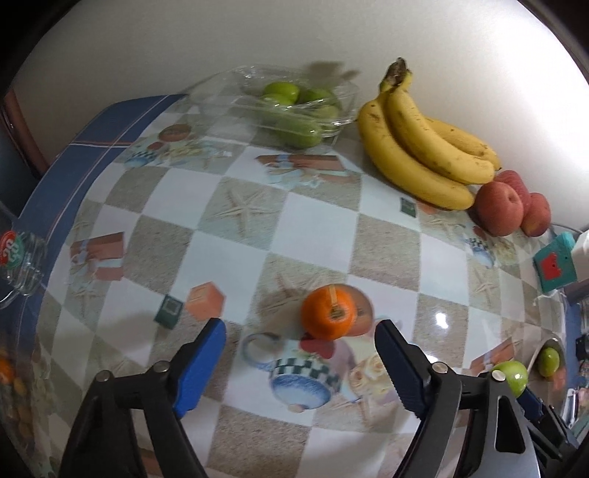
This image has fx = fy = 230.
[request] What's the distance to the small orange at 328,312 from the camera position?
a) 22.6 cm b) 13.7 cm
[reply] b
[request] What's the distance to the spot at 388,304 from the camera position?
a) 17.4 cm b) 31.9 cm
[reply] a
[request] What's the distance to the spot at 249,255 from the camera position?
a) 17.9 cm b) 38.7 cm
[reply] a
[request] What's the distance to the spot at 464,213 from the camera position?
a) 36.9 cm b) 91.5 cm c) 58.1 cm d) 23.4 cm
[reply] d
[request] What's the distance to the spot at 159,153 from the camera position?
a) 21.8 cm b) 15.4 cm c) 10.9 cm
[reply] a
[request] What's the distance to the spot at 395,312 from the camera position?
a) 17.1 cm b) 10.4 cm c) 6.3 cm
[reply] a
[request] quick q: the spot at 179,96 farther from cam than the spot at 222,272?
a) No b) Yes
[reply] b
